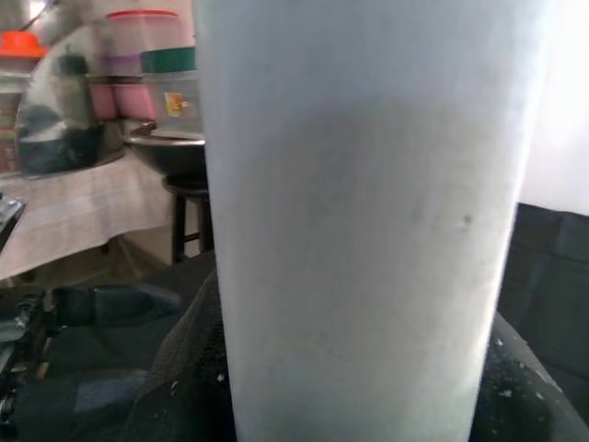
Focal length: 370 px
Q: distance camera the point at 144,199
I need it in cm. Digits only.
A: 87.9
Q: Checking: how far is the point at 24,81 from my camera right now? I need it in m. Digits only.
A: 0.700
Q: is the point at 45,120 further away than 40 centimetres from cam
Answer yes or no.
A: yes
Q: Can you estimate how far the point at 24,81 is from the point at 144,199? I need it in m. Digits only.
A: 0.317
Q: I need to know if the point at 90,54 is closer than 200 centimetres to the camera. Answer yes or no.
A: yes
